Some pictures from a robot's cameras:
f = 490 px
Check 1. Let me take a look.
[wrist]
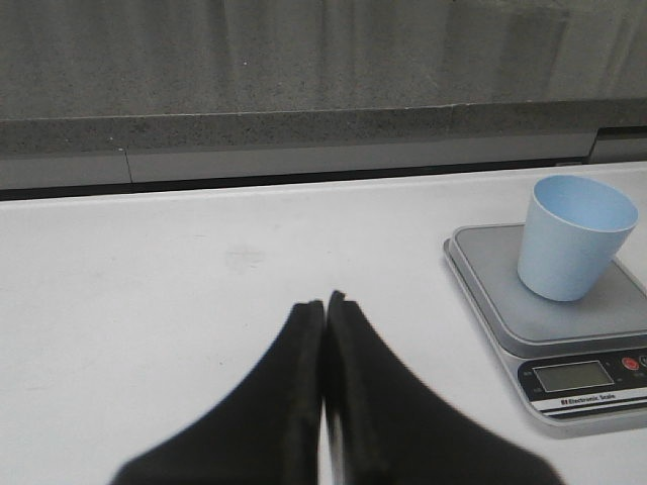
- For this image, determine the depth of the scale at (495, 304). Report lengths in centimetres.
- Maybe 40.3 centimeters.
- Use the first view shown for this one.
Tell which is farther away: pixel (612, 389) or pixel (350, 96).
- Pixel (350, 96) is more distant.
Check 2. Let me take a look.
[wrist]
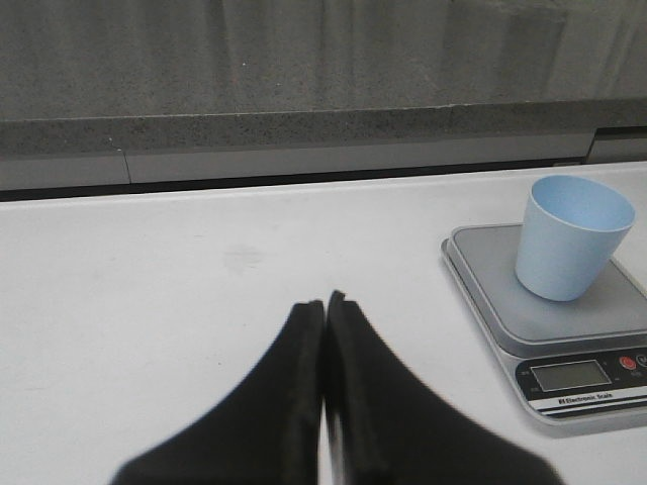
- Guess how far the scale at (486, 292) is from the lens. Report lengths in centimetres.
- Close to 41.5 centimeters.
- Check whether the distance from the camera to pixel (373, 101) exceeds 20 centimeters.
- Yes.
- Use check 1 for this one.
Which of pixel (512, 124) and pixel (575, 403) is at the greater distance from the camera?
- My answer is pixel (512, 124).
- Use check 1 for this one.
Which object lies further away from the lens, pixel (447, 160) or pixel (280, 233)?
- It would be pixel (447, 160).
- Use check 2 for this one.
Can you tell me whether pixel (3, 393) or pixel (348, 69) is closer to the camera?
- I'd say pixel (3, 393).
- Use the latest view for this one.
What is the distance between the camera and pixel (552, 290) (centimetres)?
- It's 39.8 centimeters away.
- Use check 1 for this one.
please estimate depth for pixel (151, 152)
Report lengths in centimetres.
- That's 55.8 centimeters.
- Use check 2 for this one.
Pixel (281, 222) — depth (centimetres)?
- That's 54.0 centimeters.
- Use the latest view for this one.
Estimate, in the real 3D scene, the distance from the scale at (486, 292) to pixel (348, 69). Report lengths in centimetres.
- They're about 36.3 centimeters apart.
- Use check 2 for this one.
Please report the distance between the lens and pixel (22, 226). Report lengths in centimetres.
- Close to 52.0 centimeters.
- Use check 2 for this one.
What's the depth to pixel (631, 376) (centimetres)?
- 36.9 centimeters.
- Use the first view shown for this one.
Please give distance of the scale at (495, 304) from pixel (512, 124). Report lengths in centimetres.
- I get 29.0 centimeters.
